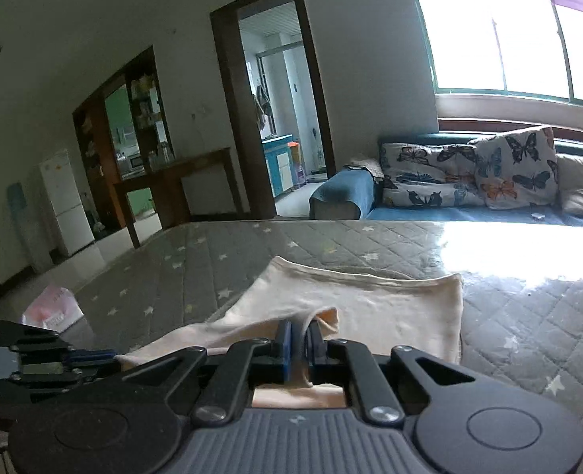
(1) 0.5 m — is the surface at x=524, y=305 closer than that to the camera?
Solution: Yes
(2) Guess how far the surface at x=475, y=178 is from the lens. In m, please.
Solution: About 1.445 m
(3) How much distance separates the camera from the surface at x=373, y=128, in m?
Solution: About 1.930 m
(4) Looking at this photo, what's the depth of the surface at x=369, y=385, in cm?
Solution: About 6.7 cm
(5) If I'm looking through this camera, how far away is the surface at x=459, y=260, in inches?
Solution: About 15.5 in
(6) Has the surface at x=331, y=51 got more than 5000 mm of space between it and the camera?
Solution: No
